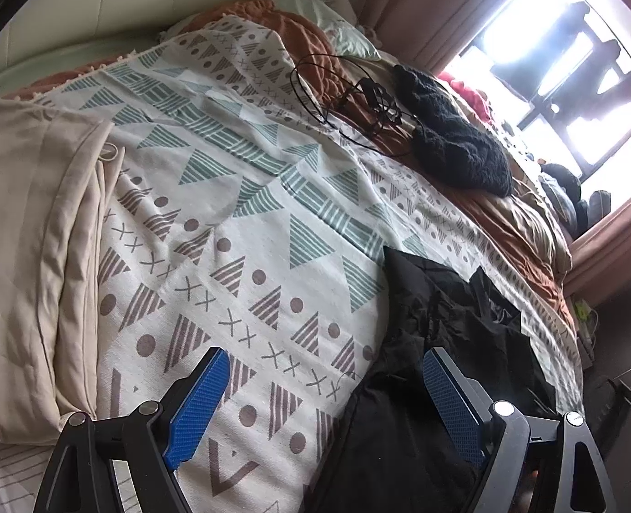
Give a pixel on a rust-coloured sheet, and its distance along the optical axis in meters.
(x=518, y=226), 0.74 meters
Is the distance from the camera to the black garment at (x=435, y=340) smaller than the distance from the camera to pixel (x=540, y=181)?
yes
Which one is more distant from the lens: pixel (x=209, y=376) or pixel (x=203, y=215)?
pixel (x=203, y=215)
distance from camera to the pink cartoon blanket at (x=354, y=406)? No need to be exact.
I don't see the pink cartoon blanket anywhere in the frame.
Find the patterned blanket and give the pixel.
(x=213, y=230)
